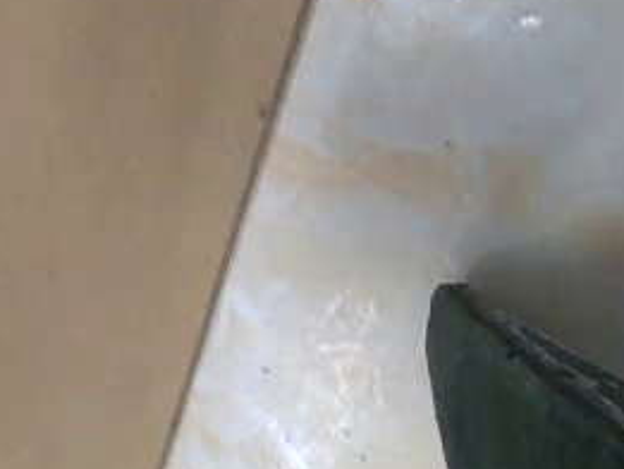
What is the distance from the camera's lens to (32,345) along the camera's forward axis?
0.788 feet

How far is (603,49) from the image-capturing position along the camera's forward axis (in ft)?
0.412

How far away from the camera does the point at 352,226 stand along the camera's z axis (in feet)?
0.530

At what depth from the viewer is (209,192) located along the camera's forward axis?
180 mm

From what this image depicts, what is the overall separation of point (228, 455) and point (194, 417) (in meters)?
0.010

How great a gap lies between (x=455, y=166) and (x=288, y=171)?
3.2 centimetres

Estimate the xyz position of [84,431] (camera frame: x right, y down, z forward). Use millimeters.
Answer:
(-53, 45, 238)

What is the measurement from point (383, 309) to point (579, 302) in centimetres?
3.3

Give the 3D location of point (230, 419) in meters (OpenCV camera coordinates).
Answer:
(-0.016, 0.035, 0.200)

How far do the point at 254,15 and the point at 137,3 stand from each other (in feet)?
0.091

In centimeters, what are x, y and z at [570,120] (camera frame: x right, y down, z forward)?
(3.1, -1.4, 13.2)

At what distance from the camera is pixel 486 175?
0.467 ft

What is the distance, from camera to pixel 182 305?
19.6 cm

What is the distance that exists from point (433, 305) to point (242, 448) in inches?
2.43

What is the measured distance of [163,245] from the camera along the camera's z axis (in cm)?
19.4

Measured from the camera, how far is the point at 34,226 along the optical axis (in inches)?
8.76

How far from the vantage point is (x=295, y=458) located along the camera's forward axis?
19.1 centimetres

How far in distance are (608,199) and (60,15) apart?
107mm
